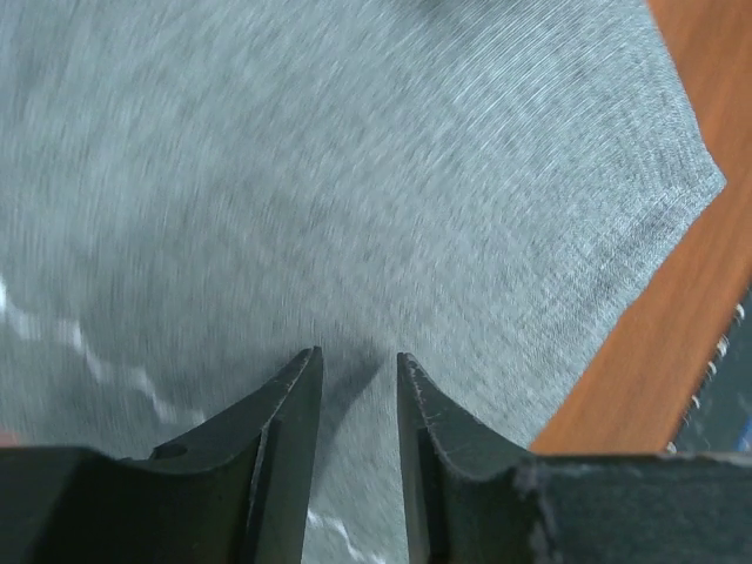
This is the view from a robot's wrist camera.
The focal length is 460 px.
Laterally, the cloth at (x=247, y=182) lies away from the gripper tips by 1.3 inches to the left.
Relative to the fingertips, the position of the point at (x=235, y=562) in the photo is lower.
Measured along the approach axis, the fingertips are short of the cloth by 1.4 inches.
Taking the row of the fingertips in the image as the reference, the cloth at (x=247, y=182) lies above it.
